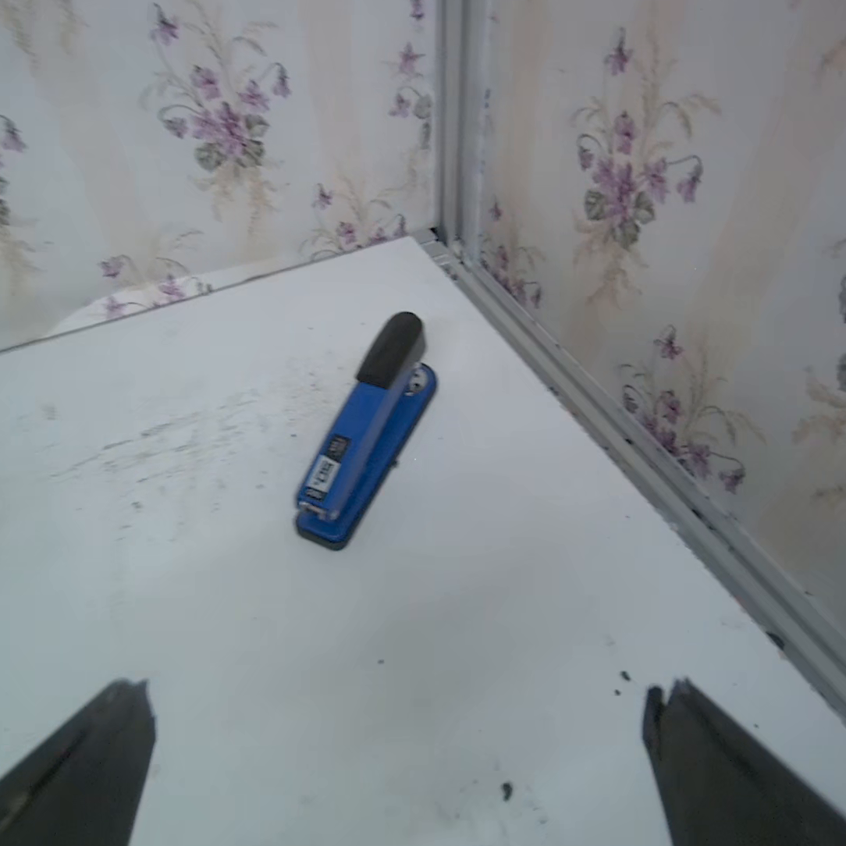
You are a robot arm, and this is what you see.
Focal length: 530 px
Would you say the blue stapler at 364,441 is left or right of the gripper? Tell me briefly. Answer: Left.
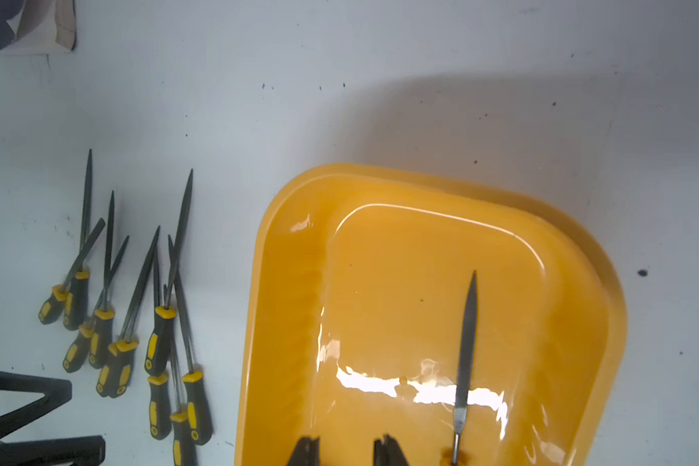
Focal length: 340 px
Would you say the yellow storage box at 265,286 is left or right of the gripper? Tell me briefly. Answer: Left.
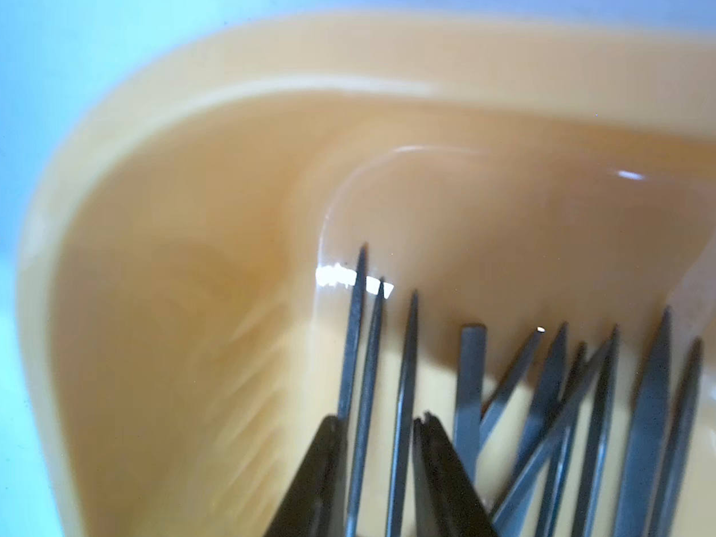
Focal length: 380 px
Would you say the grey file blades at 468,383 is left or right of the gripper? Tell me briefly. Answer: Right.
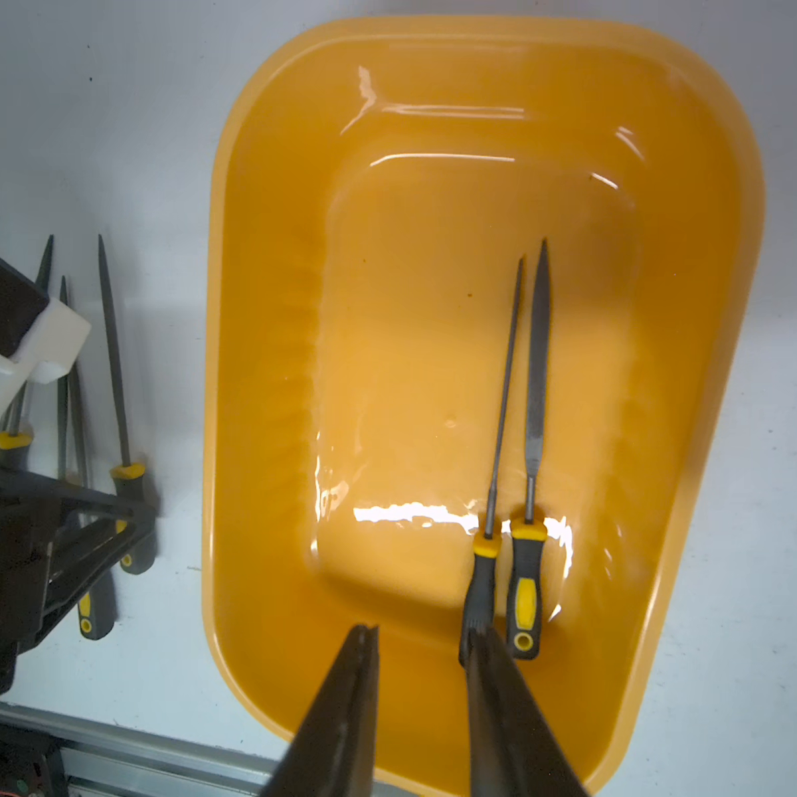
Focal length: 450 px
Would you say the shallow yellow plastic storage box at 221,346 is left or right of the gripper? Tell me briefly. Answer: Left.
